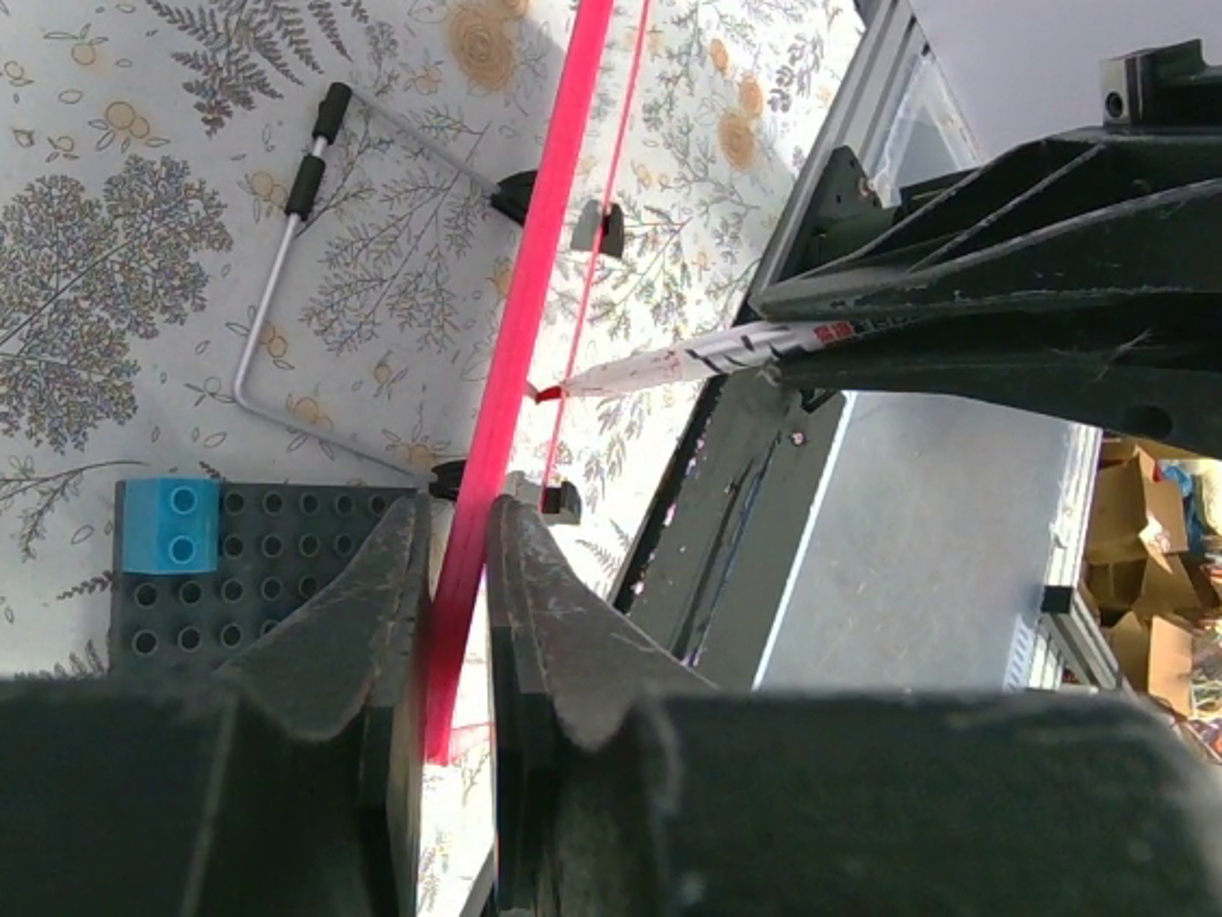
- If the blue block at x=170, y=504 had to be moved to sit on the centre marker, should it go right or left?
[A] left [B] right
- [B] right
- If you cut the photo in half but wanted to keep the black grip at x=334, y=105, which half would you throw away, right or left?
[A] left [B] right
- [B] right
